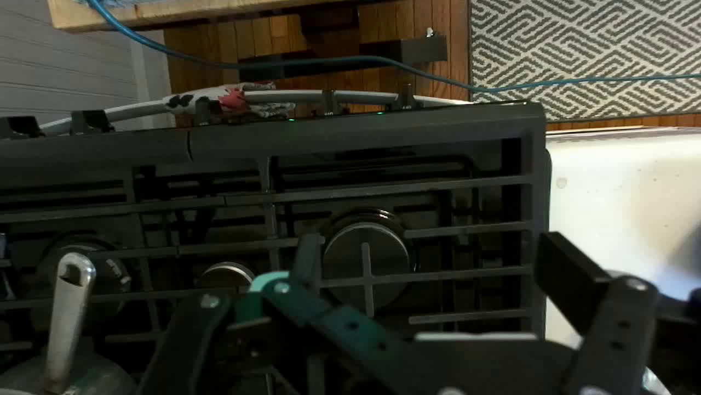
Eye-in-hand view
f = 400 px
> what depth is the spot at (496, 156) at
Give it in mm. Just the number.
454
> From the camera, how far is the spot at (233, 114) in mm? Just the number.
575
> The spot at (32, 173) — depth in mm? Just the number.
467
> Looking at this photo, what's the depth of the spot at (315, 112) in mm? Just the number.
541
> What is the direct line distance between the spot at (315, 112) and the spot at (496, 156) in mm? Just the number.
240
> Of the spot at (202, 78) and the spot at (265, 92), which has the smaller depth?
spot at (265, 92)
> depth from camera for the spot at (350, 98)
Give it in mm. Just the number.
513
